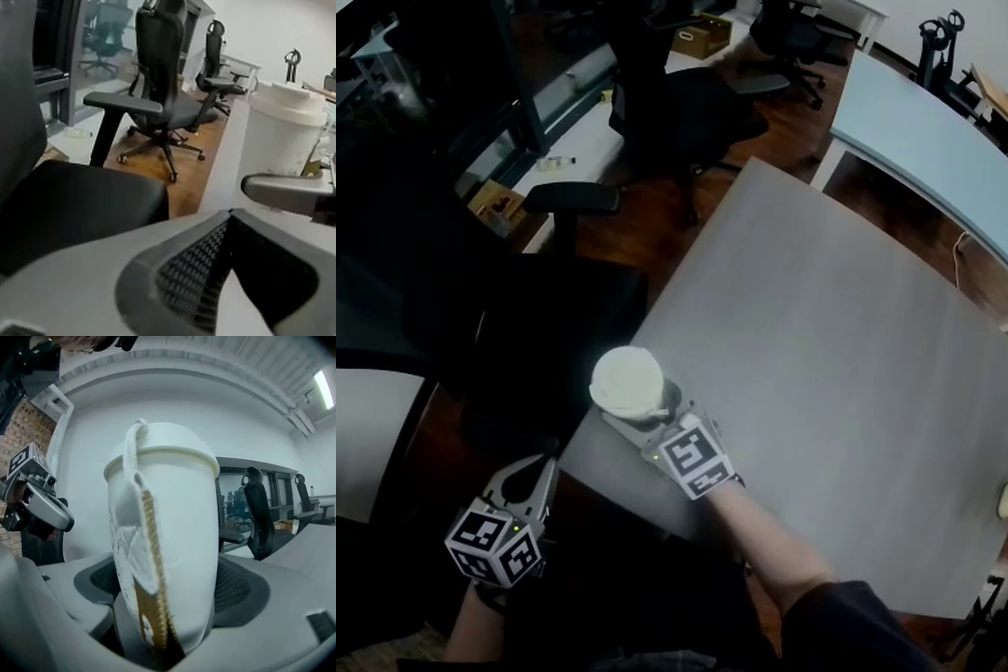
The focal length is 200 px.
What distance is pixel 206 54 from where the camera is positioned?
1.999 meters

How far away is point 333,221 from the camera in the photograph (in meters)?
0.158

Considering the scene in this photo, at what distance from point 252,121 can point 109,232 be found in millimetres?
505

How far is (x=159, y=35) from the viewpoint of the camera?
0.881m

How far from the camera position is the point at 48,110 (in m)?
1.373

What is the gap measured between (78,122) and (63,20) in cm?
74.2

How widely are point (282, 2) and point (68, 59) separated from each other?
12.796 ft

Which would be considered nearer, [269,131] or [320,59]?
[269,131]

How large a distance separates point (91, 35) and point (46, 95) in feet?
1.708

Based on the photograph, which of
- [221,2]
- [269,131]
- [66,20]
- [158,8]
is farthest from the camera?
[221,2]

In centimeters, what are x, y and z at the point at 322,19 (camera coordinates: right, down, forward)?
(284.1, -273.7, 235.4)

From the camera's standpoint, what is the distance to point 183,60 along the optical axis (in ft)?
10.394

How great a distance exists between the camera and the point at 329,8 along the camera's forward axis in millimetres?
2164

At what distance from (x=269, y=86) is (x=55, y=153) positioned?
1313mm

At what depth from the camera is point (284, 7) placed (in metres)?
2.542

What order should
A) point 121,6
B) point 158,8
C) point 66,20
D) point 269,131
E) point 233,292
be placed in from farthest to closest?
point 121,6 > point 66,20 > point 158,8 > point 233,292 > point 269,131

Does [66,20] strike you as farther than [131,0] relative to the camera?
No

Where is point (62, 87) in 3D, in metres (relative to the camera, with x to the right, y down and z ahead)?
(-0.697, -0.465, 1.212)

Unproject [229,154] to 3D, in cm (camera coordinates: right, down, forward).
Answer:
(12.8, -2.5, 41.5)

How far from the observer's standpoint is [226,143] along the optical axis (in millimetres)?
451

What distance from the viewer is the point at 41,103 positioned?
1299 millimetres

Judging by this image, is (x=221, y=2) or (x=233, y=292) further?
(x=221, y=2)

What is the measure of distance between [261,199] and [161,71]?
1.000m
